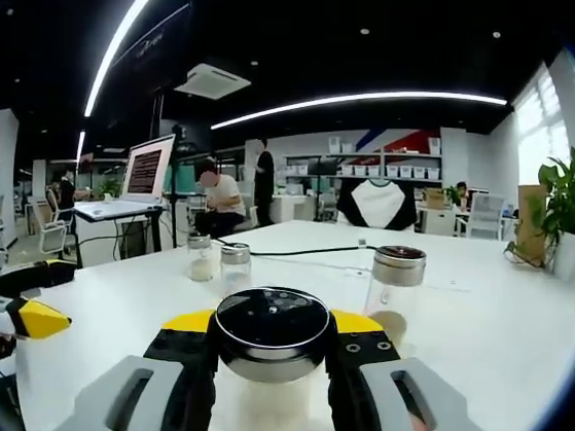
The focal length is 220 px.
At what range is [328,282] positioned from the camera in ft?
1.312

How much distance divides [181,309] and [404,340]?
31.0 centimetres

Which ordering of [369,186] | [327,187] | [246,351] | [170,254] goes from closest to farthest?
[246,351], [170,254], [369,186], [327,187]

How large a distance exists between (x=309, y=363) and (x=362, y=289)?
320 millimetres

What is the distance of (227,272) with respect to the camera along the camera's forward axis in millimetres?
302

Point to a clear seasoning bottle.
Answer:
(271, 400)

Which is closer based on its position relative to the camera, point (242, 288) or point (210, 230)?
point (242, 288)

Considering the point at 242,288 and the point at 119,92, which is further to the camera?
the point at 119,92

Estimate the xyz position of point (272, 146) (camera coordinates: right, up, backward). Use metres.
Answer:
(-0.424, 1.965, -5.963)

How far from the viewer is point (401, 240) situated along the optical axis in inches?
29.31

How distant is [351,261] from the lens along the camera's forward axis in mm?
515

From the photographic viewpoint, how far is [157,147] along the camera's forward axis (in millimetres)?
647

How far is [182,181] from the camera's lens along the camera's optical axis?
169.3 centimetres

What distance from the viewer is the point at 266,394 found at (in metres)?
0.144

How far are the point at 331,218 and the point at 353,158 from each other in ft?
5.171

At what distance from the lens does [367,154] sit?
461.3 cm

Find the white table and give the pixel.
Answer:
[480,318]

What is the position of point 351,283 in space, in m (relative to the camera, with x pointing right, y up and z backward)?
(0.125, -0.131, -0.394)

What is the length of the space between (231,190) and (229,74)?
5.571ft
